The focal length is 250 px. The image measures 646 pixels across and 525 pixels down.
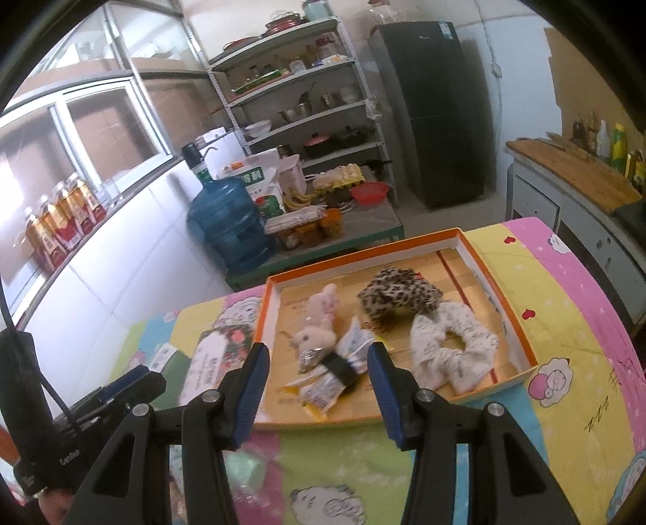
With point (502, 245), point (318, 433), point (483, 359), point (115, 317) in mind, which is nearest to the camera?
point (483, 359)

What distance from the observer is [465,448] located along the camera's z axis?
156 mm

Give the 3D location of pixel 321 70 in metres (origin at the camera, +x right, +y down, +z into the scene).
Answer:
(0.013, -1.554, 1.324)

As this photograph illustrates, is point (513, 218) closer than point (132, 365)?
No

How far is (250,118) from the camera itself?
172.9 centimetres

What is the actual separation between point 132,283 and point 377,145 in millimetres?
1788

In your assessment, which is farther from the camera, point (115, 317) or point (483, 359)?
point (115, 317)

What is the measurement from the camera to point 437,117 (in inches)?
50.87

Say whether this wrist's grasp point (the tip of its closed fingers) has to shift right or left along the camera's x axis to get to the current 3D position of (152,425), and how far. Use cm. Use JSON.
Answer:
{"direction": "left", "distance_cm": 5.7}

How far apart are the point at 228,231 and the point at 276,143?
129.8 cm

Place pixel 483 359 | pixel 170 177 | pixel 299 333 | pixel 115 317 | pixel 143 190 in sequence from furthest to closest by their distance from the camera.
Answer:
pixel 170 177 > pixel 143 190 > pixel 115 317 > pixel 299 333 > pixel 483 359

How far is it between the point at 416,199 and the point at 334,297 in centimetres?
201.7

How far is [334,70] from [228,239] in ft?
5.451

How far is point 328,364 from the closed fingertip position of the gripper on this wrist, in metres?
0.118

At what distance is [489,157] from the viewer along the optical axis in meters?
1.465

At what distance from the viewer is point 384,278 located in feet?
0.968

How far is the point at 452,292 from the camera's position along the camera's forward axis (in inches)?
10.76

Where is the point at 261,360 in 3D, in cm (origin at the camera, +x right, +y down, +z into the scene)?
(-2.7, 3.5, 10.7)

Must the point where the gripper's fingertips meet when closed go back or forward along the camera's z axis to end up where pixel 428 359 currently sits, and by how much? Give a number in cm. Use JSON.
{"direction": "forward", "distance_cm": 7.8}

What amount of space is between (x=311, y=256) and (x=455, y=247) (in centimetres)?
71.8

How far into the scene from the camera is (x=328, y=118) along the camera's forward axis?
1.732m

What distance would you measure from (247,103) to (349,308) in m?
2.123

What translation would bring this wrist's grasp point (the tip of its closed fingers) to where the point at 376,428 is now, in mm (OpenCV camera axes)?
(53, 103, 74)

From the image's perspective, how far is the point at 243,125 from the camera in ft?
5.462

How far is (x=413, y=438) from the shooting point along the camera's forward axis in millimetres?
62

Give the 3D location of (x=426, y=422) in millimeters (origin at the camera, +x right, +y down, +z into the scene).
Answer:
(34, 44, 64)

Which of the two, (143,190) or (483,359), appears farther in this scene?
(143,190)
